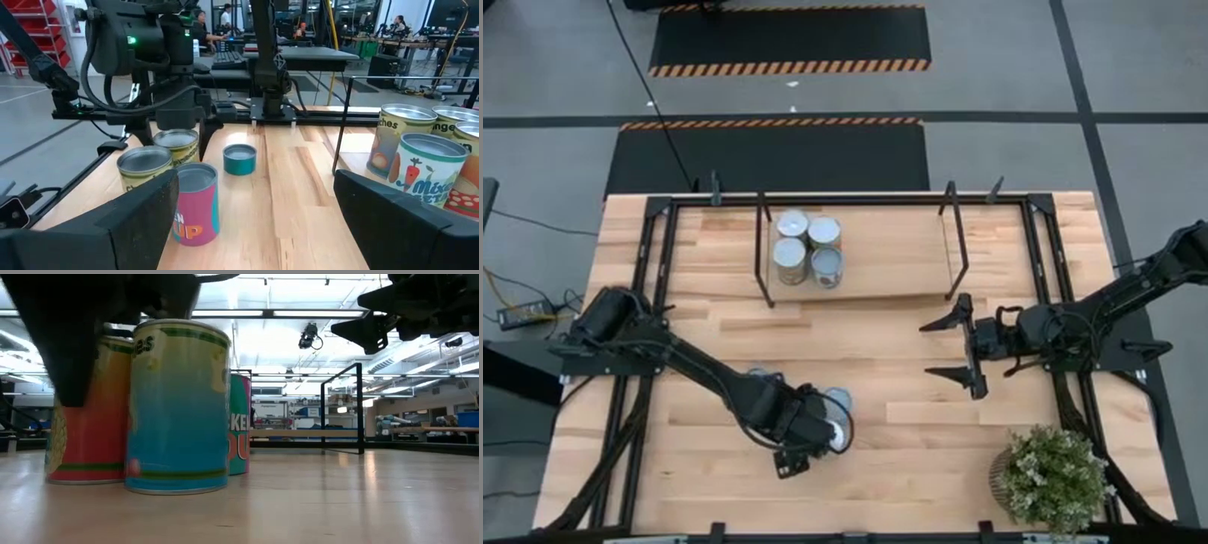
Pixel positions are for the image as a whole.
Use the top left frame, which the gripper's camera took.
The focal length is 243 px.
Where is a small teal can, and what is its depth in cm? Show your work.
Position in the image: (239, 159)
Edge pixels: (223, 159), (255, 159)
Size in the image = 255 - 223 = 32 px
Actual size ≈ 6.1 cm
Depth = focal length * actual size / size in the image = 243 * 6.1 / 32 = 46.3 cm
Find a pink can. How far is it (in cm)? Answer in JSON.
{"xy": [197, 202], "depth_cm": 27.4}
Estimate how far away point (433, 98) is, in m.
3.400
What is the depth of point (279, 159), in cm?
50.1
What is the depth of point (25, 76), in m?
4.836
